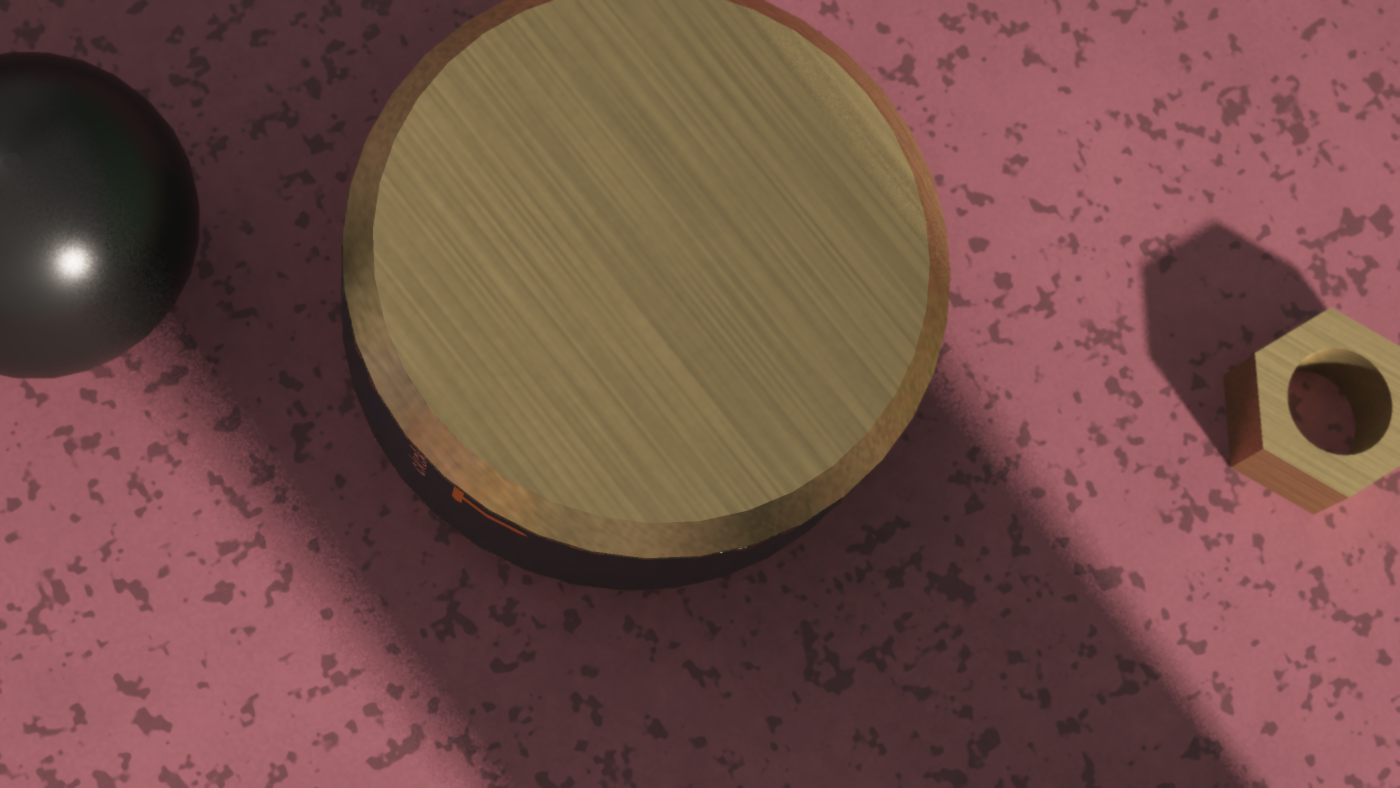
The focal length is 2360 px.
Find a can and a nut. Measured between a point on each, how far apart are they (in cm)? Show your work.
Can: pixel (640, 284), depth ≈ 32.1 cm
Nut: pixel (1274, 430), depth ≈ 35.3 cm
Gap in the image plane ≈ 9.6 cm
Depth gap = 35.3 − 32.1 = 3.2 cm
Straight-line distance = √(gap in the image plane² + depth gap²) = √(9.6² + 3.2²) = 10.1 cm
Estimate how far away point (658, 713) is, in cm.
34.2
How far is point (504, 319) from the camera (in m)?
0.317
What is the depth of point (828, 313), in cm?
32.4
